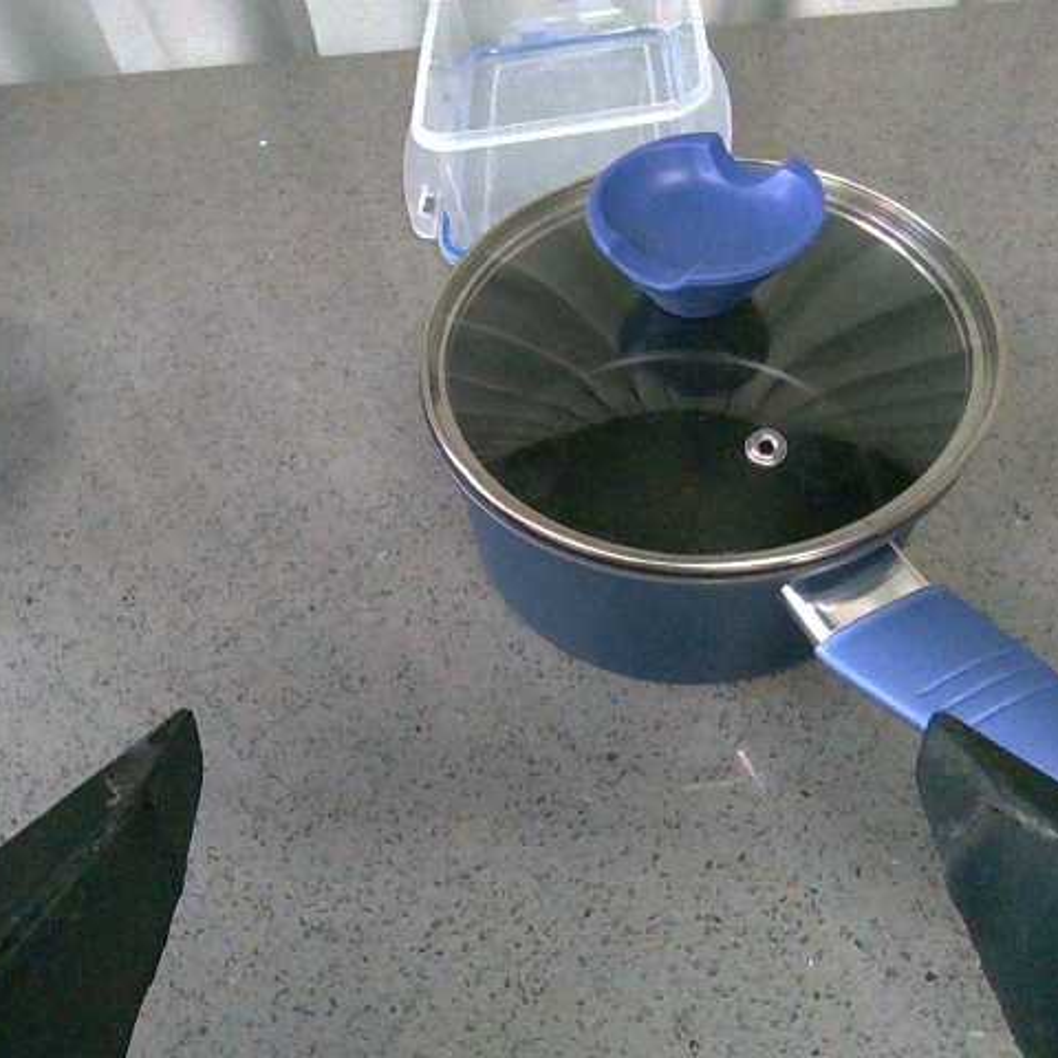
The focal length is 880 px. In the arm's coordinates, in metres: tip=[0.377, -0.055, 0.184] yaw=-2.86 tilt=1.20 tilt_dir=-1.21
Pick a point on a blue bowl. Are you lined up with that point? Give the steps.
Blue bowl: pixel (697, 225)
Spot straight below the gripper: (607, 1032)
Error right in the image: about 0.043 m
Error up in the image: about 0.170 m
Image right, in the arm's axes = (cos(yaw), sin(yaw)) = (cos(-2.86), sin(-2.86)) = (-0.961, -0.278)
Image up, in the arm's axes = (-sin(yaw), cos(yaw)) = (0.278, -0.961)
Move = error right * image right + error up * image up = 0.043 * (-0.961, -0.278) + 0.170 * (0.278, -0.961) = (0.006, -0.175) m
Goal = tip + move = (0.377, -0.055) + (0.006, -0.175) = (0.383, -0.230) m
Distance to move = sqrt(0.006^2 + (-0.175)^2) = 0.175 m
Lined up (within 0.02 m)? 0.175 >= 0.02, so no
